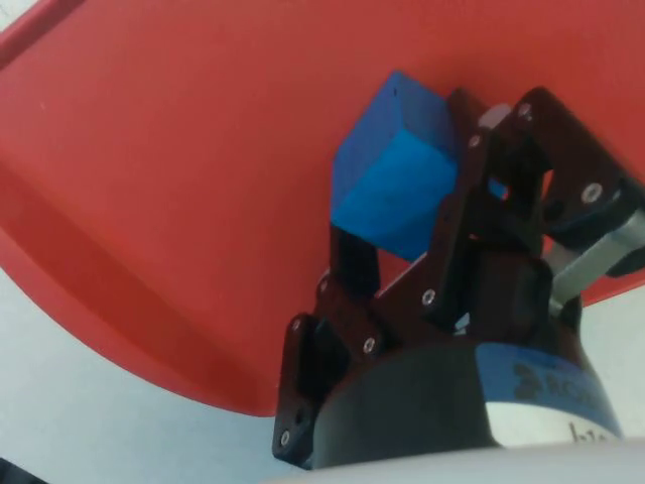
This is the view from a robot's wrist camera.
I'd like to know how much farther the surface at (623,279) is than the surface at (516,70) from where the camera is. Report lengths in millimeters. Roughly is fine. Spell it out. Sixty-two millimetres
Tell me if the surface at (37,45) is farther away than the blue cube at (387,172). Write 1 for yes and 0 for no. 1
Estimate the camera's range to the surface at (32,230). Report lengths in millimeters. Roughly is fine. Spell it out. Two hundred ninety-five millimetres
